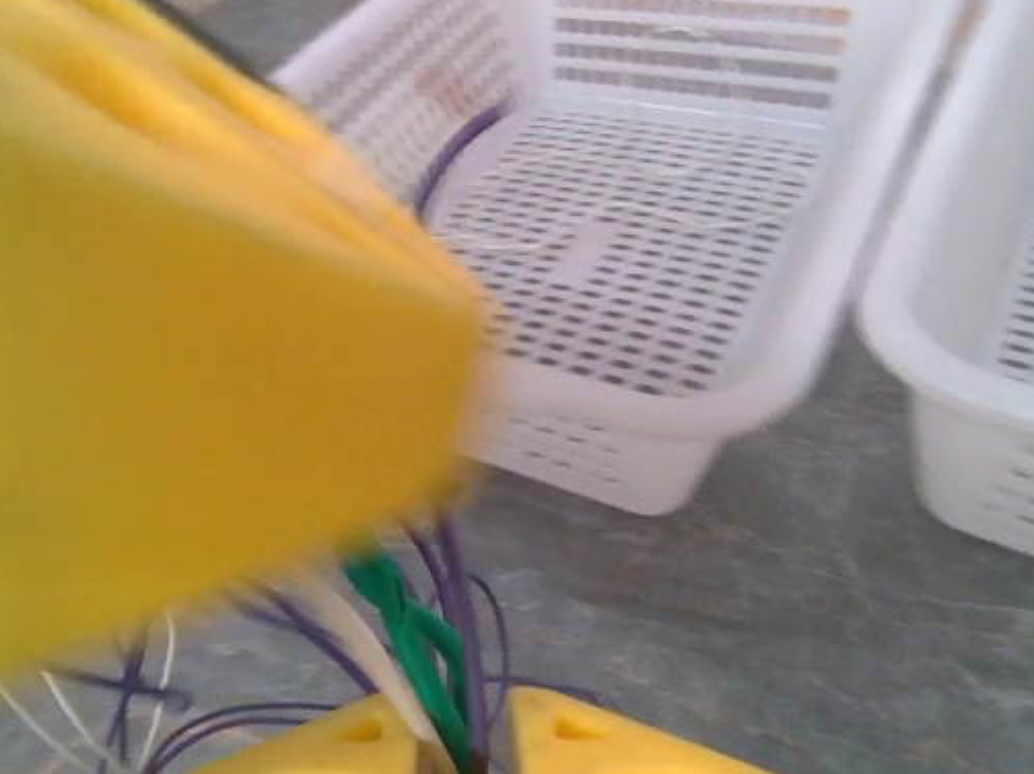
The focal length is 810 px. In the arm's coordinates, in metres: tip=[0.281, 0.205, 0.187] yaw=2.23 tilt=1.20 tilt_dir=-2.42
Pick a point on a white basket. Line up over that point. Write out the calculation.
White basket: at (991, 305)
Where the gripper would land: (475, 726)
Offset right in the picture ≈ 0.195 m
Offset up in the picture ≈ 0.224 m
Picture right, in the arm's axes = (cos(yaw), sin(yaw)) = (cos(2.23), sin(2.23)) = (-0.612, 0.790)
Picture up, in the arm's axes = (-sin(yaw), cos(yaw)) = (-0.790, -0.612)
Move = offset right × picture right + offset up × picture up = 0.195 × (-0.612, 0.790) + 0.224 × (-0.790, -0.612) = (-0.296, 0.017) m
Goal = tip + move = (0.281, 0.205) + (-0.296, 0.017) = (-0.015, 0.222) m
Length of the move = √((-0.296)² + 0.017²) = 0.296 m
Lined up before the move (within 0.02 m)? 0.296 ≥ 0.02, so no
